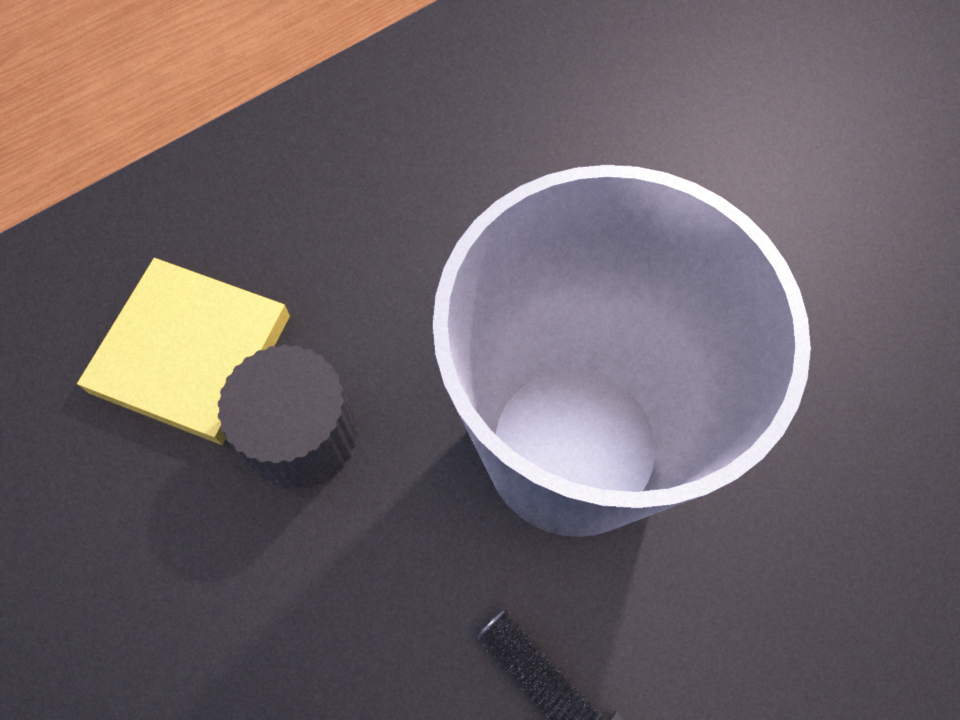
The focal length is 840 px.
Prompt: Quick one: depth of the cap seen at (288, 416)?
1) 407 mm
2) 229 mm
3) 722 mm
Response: 2) 229 mm

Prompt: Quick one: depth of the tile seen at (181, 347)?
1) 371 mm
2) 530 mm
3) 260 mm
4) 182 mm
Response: 3) 260 mm

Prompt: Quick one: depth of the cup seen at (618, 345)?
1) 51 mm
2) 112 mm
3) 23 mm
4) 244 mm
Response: 4) 244 mm

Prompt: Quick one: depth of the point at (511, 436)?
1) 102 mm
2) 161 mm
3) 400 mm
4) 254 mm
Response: 4) 254 mm

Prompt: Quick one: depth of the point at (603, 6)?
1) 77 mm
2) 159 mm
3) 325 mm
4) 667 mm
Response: 3) 325 mm

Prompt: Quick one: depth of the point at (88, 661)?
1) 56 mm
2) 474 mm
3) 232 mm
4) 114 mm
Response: 3) 232 mm

